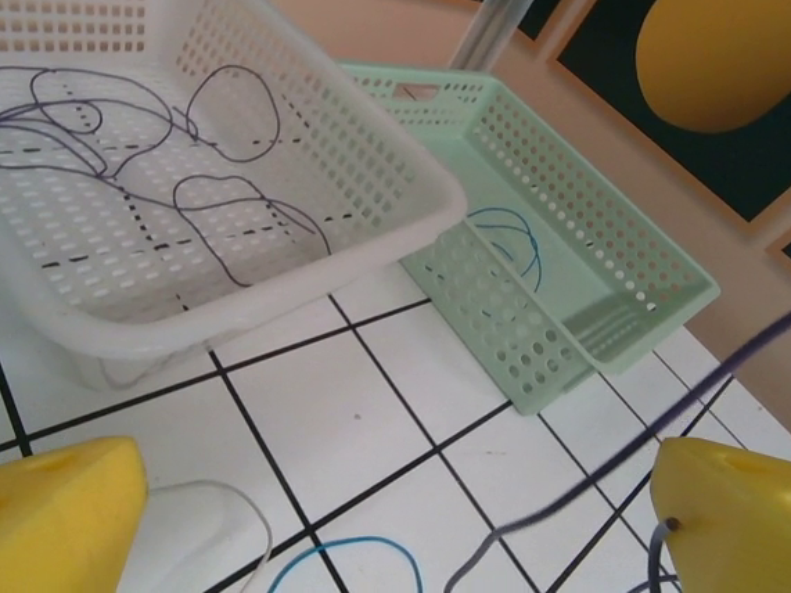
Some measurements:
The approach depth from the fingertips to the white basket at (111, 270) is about 0.217 meters.
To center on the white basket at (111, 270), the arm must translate left.
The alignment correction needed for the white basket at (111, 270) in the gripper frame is 0.168 meters to the left and 0.075 meters down.
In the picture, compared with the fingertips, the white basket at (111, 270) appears higher.
